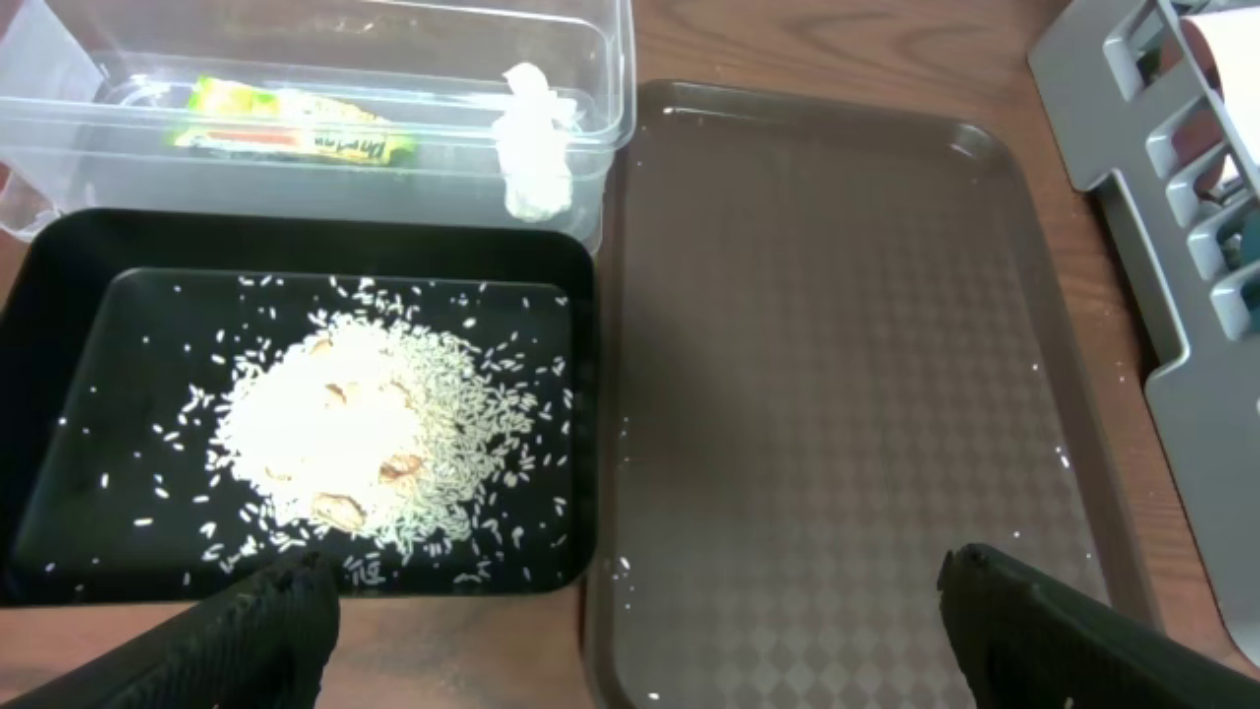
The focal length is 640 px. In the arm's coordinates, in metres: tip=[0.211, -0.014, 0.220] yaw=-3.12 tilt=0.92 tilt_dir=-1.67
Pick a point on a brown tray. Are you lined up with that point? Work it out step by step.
Brown tray: pixel (851, 422)
Where the gripper would land, going straight down: (554, 641)
Error right in the picture ~ 0.162 m
Error up in the picture ~ 0.118 m
Picture right, in the arm's axes = (cos(yaw), sin(yaw)) = (cos(-3.12), sin(-3.12)) = (-1.000, -0.022)
Picture up, in the arm's axes = (-sin(yaw), cos(yaw)) = (0.022, -1.000)
Move = error right * picture right + error up * picture up = 0.162 * (-1.000, -0.022) + 0.118 * (0.022, -1.000) = (-0.159, -0.122) m
Target = tip + move = (0.211, -0.014) + (-0.159, -0.122) = (0.052, -0.136) m
Distance to move = sqrt((-0.159)**2 + (-0.122)**2) = 0.200 m
Lined up (within 0.02 m)? 0.200 >= 0.02, so no
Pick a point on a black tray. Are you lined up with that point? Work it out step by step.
Black tray: pixel (128, 292)
Where the gripper would land, going straight down: (554, 641)
Error right in the picture ~ -0.238 m
Error up in the picture ~ 0.167 m
Picture right, in the arm's axes = (cos(yaw), sin(yaw)) = (cos(-3.12), sin(-3.12)) = (-1.000, -0.022)
Picture up, in the arm's axes = (-sin(yaw), cos(yaw)) = (0.022, -1.000)
Move = error right * picture right + error up * picture up = -0.238 * (-1.000, -0.022) + 0.167 * (0.022, -1.000) = (0.242, -0.162) m
Target = tip + move = (0.211, -0.014) + (0.242, -0.162) = (0.453, -0.176) m
Distance to move = sqrt(0.242**2 + (-0.162)**2) = 0.291 m
Lined up (within 0.02 m)? 0.291 >= 0.02, so no
